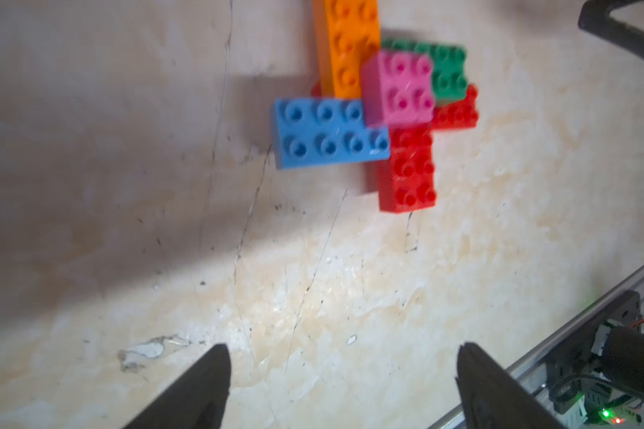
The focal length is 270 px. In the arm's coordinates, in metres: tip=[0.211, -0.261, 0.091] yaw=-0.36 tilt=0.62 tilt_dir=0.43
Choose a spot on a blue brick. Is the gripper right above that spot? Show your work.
Blue brick: pixel (321, 134)
Where the gripper would land: (281, 283)
Gap right in the image ≈ 0.012 m
Gap up in the image ≈ 0.084 m
Image right, in the arm's axes = (cos(yaw), sin(yaw)) = (cos(-0.36), sin(-0.36)) = (0.936, -0.352)
Image up, in the arm's axes = (-sin(yaw), cos(yaw)) = (0.352, 0.936)
Move = gap right × image right + gap up × image up = 0.012 × (0.936, -0.352) + 0.084 × (0.352, 0.936) = (0.041, 0.074) m
New position = tip + move = (0.211, -0.261) + (0.041, 0.074) = (0.252, -0.187) m
Length of the move = √(0.041² + 0.074²) = 0.085 m
Lined up (within 0.02 m)? 0.085 ≥ 0.02, so no
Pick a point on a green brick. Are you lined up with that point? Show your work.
Green brick: pixel (449, 81)
Where the gripper would land: (281, 283)
Gap right in the image ≈ 0.096 m
Gap up in the image ≈ 0.120 m
Image right, in the arm's axes = (cos(yaw), sin(yaw)) = (cos(-0.36), sin(-0.36)) = (0.936, -0.352)
Image up, in the arm's axes = (-sin(yaw), cos(yaw)) = (0.352, 0.936)
Move = gap right × image right + gap up × image up = 0.096 × (0.936, -0.352) + 0.120 × (0.352, 0.936) = (0.132, 0.079) m
New position = tip + move = (0.211, -0.261) + (0.132, 0.079) = (0.343, -0.182) m
Length of the move = √(0.132² + 0.079²) = 0.154 m
Lined up (within 0.02 m)? 0.154 ≥ 0.02, so no
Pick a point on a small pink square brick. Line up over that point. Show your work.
Small pink square brick: pixel (396, 74)
Where the gripper would land: (281, 283)
Gap right in the image ≈ 0.043 m
Gap up in the image ≈ 0.109 m
Image right, in the arm's axes = (cos(yaw), sin(yaw)) = (cos(-0.36), sin(-0.36)) = (0.936, -0.352)
Image up, in the arm's axes = (-sin(yaw), cos(yaw)) = (0.352, 0.936)
Move = gap right × image right + gap up × image up = 0.043 × (0.936, -0.352) + 0.109 × (0.352, 0.936) = (0.079, 0.087) m
New position = tip + move = (0.211, -0.261) + (0.079, 0.087) = (0.290, -0.174) m
Length of the move = √(0.079² + 0.087²) = 0.118 m
Lined up to begin with (within 0.02 m)? 0.118 ≥ 0.02, so no
